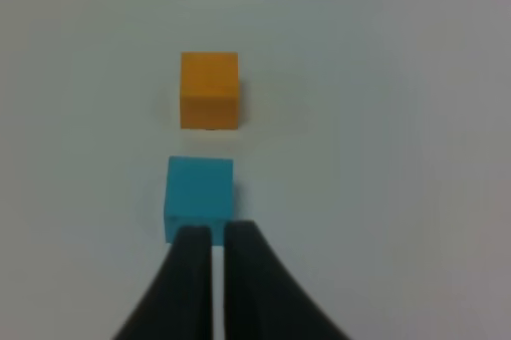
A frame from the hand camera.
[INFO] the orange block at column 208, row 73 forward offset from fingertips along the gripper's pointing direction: 30.0 centimeters.
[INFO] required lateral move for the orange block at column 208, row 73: Right.
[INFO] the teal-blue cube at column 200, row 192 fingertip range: 25.2 centimeters.
